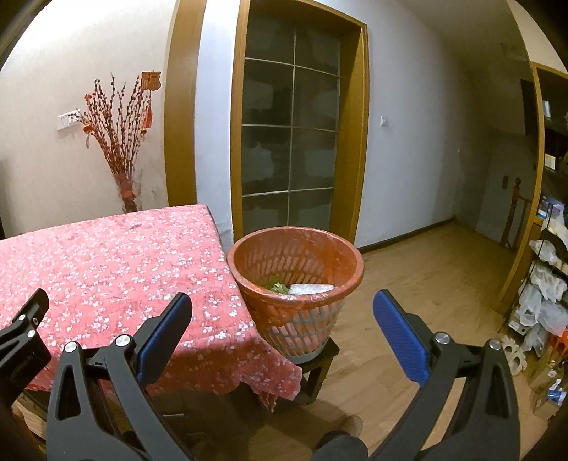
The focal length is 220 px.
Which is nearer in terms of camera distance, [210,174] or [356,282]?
[356,282]

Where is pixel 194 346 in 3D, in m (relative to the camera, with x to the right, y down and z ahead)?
(-0.097, 0.128, 0.202)

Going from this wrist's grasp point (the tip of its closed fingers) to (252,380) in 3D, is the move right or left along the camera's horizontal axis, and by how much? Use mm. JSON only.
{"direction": "left", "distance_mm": 42}

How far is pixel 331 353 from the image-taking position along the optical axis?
0.47 meters

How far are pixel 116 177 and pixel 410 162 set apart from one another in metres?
2.16

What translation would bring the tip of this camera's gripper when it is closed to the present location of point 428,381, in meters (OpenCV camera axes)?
(0.044, 0.010, -0.085)

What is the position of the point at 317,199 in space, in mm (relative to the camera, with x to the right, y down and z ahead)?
(275, -249, 1731)

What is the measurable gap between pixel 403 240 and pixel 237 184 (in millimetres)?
1914

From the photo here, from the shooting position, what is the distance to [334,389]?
0.75 m

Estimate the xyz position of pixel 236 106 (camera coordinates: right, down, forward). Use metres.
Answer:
(-0.227, -0.615, 0.944)

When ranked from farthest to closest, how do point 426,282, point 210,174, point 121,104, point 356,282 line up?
1. point 426,282
2. point 210,174
3. point 121,104
4. point 356,282

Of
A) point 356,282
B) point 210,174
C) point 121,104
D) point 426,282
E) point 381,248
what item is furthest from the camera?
point 381,248

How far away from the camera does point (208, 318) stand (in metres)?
0.24

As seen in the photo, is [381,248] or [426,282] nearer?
[426,282]

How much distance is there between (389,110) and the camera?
140.0cm

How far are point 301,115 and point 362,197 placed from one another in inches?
30.07

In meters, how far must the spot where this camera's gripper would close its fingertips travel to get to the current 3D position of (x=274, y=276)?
0.43

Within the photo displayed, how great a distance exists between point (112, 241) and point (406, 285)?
1720mm

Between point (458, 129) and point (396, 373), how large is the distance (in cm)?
302.4

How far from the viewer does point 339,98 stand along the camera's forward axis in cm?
143.8

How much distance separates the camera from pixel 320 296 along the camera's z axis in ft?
1.04

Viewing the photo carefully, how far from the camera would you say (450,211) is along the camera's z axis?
2579 mm

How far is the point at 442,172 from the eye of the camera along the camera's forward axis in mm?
2104

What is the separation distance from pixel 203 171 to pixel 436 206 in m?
2.68

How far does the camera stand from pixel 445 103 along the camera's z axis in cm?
171.7

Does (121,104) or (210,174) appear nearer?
(121,104)

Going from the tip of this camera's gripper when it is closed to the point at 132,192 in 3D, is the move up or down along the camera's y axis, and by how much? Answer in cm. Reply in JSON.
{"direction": "up", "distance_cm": 17.6}
